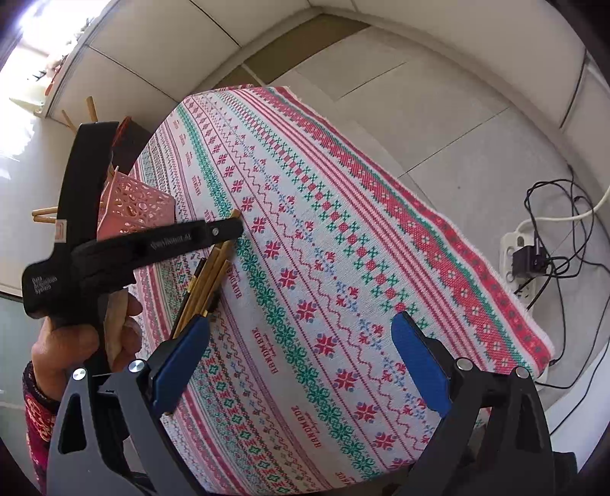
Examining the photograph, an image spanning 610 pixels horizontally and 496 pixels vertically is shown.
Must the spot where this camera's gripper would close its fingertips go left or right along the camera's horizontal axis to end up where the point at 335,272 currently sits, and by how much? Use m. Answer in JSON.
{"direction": "right", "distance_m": 0.023}

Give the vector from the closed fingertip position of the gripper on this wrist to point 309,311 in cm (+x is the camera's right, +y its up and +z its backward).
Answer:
(0.5, -0.6, -3.6)

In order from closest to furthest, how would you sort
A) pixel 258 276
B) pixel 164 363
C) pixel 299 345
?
pixel 164 363 → pixel 299 345 → pixel 258 276

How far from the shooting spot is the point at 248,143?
0.783ft

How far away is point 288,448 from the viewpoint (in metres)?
0.145

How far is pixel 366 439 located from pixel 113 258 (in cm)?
19.6

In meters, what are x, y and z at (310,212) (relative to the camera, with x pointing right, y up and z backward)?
(0.008, 0.031, -0.181)

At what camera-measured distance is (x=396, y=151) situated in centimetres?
42.9

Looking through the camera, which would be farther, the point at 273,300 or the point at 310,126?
the point at 310,126

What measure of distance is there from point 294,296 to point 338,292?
1.36 inches

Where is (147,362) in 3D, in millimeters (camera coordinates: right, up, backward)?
(-58, -42, -67)

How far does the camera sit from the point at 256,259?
0.198 metres

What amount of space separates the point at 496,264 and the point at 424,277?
31.0 centimetres

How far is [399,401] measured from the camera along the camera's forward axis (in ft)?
0.394

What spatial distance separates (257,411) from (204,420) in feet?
0.284

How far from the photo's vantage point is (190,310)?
21.1 cm

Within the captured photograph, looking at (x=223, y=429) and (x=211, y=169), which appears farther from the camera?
(x=211, y=169)

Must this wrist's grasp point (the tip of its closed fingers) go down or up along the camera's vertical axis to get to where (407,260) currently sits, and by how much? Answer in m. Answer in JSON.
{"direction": "up", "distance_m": 0.032}

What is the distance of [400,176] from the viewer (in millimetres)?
416

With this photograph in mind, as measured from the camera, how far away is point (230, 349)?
0.193m

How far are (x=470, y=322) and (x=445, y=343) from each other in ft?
0.068

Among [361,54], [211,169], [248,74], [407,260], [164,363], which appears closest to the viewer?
[164,363]

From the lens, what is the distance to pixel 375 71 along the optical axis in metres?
0.492

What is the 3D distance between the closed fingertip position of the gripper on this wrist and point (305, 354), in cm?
4.8

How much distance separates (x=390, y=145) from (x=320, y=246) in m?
0.388

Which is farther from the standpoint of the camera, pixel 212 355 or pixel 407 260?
pixel 212 355

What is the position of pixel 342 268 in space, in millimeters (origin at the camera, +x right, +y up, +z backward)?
(28, -11, -160)
